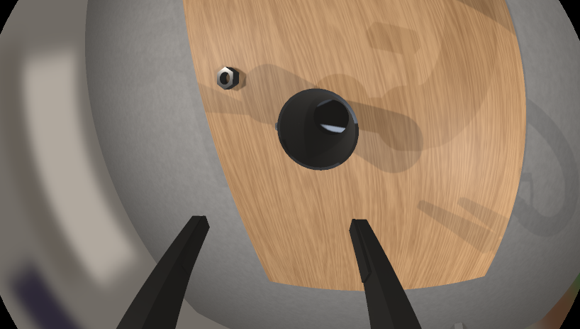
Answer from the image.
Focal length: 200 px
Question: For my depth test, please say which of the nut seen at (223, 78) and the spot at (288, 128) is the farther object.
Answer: the nut seen at (223, 78)

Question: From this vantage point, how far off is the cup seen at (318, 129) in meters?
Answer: I'd estimate 0.267 metres.

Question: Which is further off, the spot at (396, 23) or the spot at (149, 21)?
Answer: I'd go with the spot at (149, 21).

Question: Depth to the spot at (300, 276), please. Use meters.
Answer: 0.409 metres.

